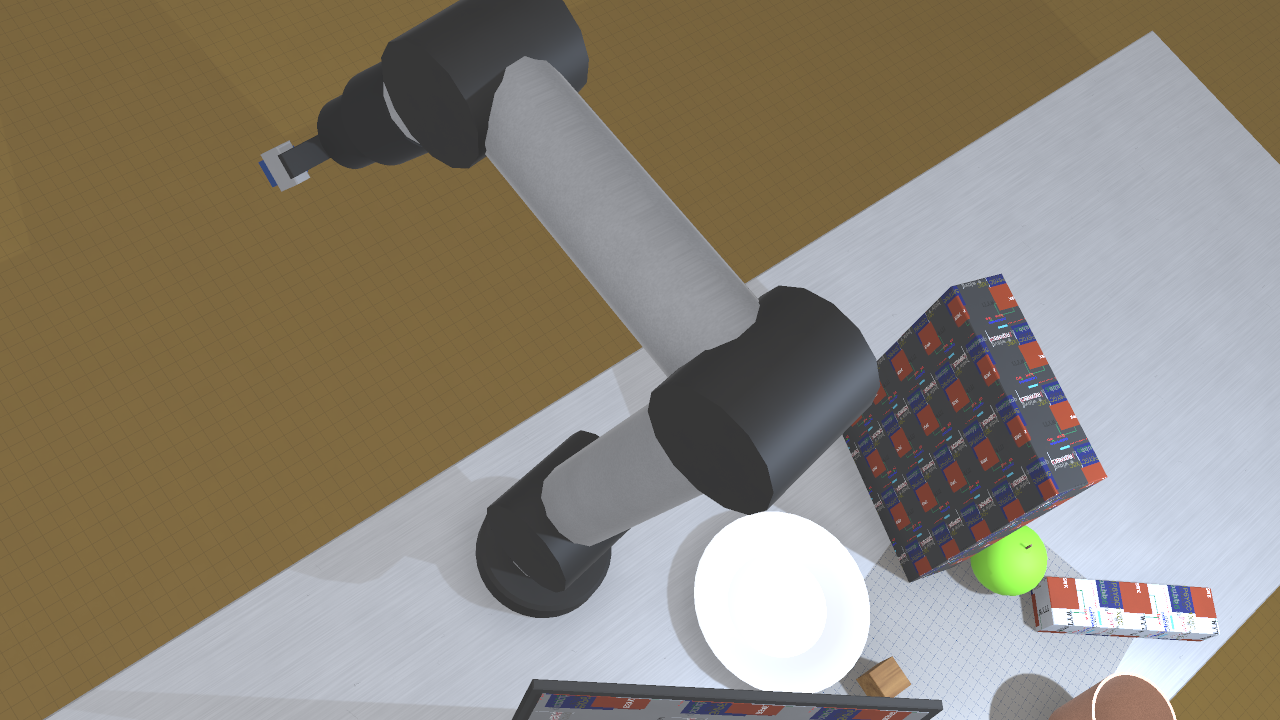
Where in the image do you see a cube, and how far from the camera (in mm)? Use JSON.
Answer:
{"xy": [884, 679], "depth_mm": 1212}

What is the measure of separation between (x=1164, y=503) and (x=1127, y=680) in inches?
11.29

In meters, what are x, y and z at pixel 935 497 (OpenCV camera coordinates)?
(0.288, 0.134, 1.217)

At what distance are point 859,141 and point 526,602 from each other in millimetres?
1580

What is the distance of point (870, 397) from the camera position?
2.500 ft

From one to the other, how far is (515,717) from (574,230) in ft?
1.413

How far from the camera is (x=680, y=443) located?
0.757 metres

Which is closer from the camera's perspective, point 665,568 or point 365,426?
point 665,568

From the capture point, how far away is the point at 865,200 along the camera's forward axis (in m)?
2.422

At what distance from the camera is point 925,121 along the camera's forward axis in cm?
255.0

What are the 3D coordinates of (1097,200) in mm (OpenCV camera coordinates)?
(586, -204, 1597)

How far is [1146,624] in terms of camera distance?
130.9cm

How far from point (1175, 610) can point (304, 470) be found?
4.067 feet

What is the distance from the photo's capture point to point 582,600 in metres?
1.169

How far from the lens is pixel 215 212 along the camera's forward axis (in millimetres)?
2062

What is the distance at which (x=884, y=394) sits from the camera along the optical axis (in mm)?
1258

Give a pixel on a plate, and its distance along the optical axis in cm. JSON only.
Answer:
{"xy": [782, 603], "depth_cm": 124.8}

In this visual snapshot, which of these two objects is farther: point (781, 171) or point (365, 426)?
point (781, 171)

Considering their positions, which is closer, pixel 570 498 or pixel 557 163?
pixel 557 163
